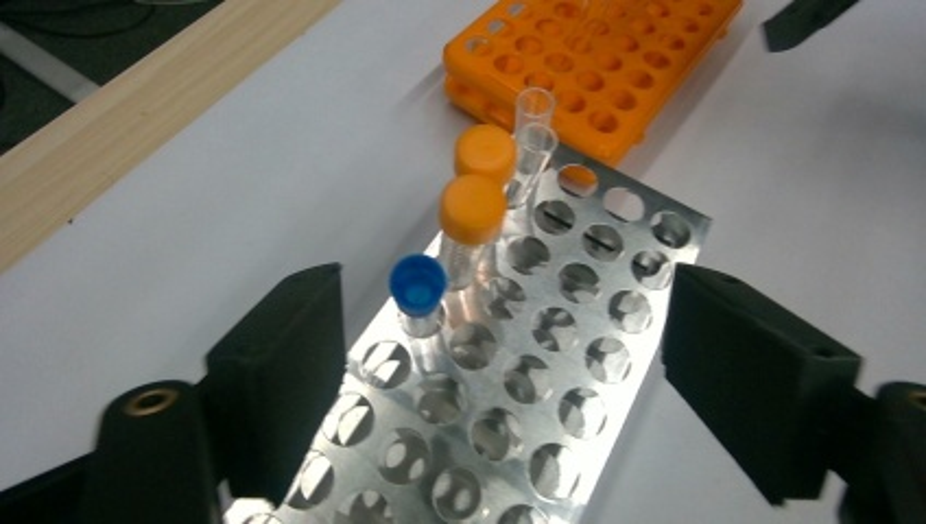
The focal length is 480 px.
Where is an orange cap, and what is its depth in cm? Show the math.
Location: (475, 204)
Opposite edges: (472, 175), (472, 243)
Apparent size = 243 - 175 = 68 px
Actual size ≈ 2.1 cm
Depth = focal length * actual size / apparent size = 480 * 2.1 / 68 = 14.8 cm
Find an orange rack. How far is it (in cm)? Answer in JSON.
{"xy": [608, 51], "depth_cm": 29.5}
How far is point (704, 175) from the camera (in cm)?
31.9
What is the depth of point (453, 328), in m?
0.18
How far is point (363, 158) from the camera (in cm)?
30.8
